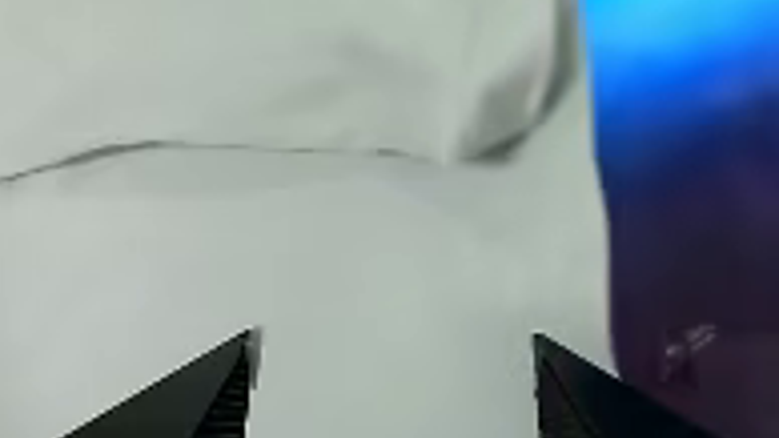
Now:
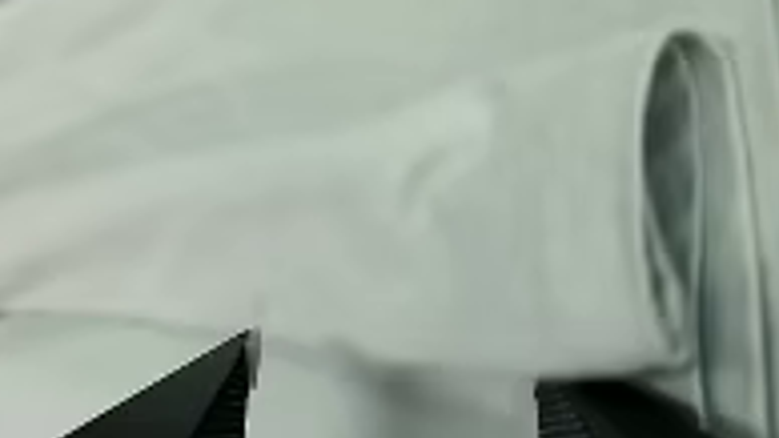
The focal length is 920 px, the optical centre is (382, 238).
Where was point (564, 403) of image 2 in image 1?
on the gripper
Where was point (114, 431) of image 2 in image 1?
on the gripper
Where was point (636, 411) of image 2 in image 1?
on the gripper
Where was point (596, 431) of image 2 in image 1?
on the gripper
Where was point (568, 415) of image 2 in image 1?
on the gripper
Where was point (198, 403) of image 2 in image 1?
on the gripper
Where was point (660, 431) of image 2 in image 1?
on the gripper
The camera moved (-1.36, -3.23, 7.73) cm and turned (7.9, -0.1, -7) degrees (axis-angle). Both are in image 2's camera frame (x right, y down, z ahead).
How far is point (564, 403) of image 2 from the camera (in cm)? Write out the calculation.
Same point in image 1: it moves with the camera, so can't triangulate
Estimated depth ≈ 17.5 cm
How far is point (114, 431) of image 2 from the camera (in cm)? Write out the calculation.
Same point in image 1: it moves with the camera, so can't triangulate
Estimated depth ≈ 14.6 cm
